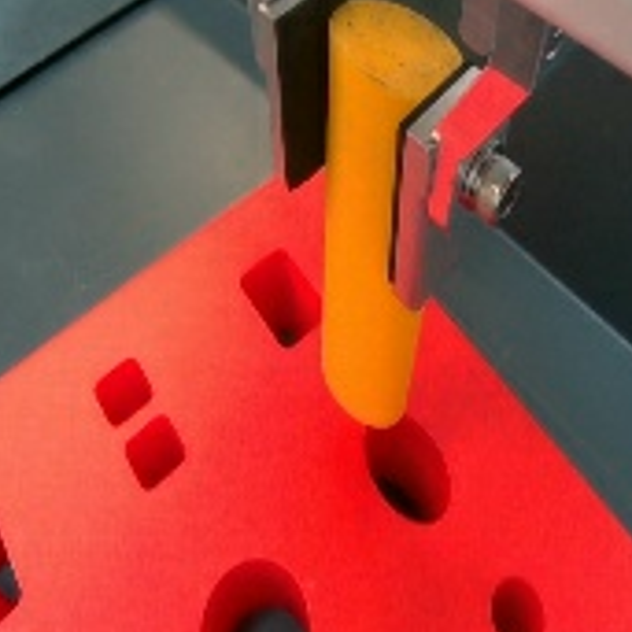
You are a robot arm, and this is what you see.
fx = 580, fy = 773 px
Between the point at (x=582, y=426) and the point at (x=94, y=120), the one that comes first in depth is the point at (x=582, y=426).
The depth of the point at (x=515, y=75) is 10.4 cm.
The distance separating the point at (x=138, y=219) and the point at (x=49, y=530) is roughly 16.0 cm.
The point at (x=467, y=86) sits 11.4 cm from the camera.
In this image, the depth of the point at (x=486, y=1) is roughly 10.3 cm.
The distance between the camera and the point at (x=49, y=530) comes out to 20.5 cm.
